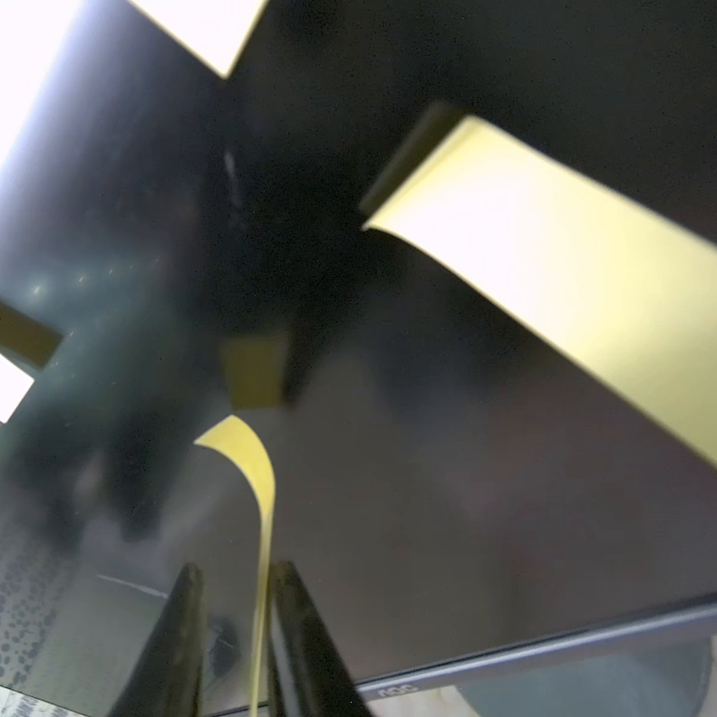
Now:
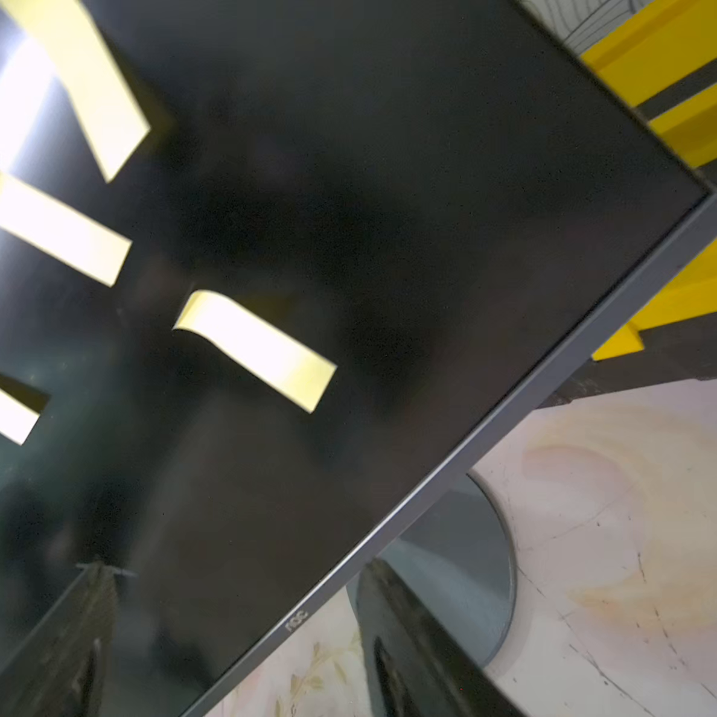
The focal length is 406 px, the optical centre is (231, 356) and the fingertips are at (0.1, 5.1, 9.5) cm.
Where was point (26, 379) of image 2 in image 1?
[15, 298]
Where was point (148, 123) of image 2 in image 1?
out of view
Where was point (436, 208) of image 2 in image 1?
out of view
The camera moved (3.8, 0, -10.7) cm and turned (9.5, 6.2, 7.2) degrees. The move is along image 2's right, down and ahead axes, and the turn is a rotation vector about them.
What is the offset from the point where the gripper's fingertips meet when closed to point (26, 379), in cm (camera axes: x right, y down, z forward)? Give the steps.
Same point in image 1: (15, 298)
Lens distortion: small
With the camera's turn undone = (15, 298) rotated by (-9.5, -6.2, -7.2) degrees = (-46, 396)
Parallax in x = -46 - 26 = -72 px
Pixels from centre = -46 - 231 = -277 px
Depth = (focal length * move right - pixels from centre * move ahead) / parallax = (406 * 3.8 - (-277) * (-10.7)) / (-72) = (1542.8 - 2963.9) / (-72) = -1421.1 / (-72) = 19.7 cm
Right of the camera = (x - centre x) * depth / focal length = (26 - 231) * 19.7 / 406 = -9.9 cm
Down from the camera = (y - centre y) * depth / focal length = (379 - 356) * 19.7 / 406 = 1.1 cm
Offset = (right, down, depth) - fingertips = (-9.9, 1.1, 19.7) - (0.1, 5.1, 9.5) = (-10.0, -4.0, 10.2) cm
Between the fingers? no
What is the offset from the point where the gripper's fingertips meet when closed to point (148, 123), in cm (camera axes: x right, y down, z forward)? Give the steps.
Same point in image 1: out of view, so can't triangulate
Depth: about 14.9 cm
Right of the camera: about -3.1 cm
Down from the camera: about -8.0 cm
Offset = (right, down, depth) - fingertips = (-3.1, -8.0, 14.9) - (0.1, 5.1, 9.5) = (-3.2, -13.1, 5.4) cm
Between the fingers? no
